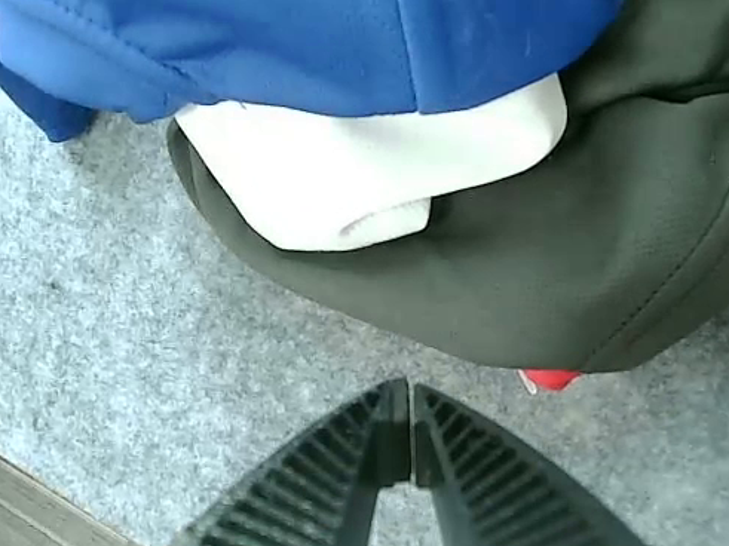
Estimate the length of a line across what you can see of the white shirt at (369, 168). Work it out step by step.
Real size ≈ 8.4 cm
Opposite edges: (216, 182), (545, 154)
Size in the image = √((545 - 216)² + (182 - 154)²) = 330 px
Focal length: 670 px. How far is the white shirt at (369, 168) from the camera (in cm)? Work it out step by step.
Distance = focal length × real size / size in the image = 670 × 8.4 / 330 = 17.1 cm
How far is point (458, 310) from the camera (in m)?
0.166
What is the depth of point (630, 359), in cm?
16.9
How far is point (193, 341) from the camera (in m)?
0.247
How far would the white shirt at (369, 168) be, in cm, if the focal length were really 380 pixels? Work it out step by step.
Distance = focal length × real size / size in the image = 380 × 8.4 / 330 = 9.7 cm
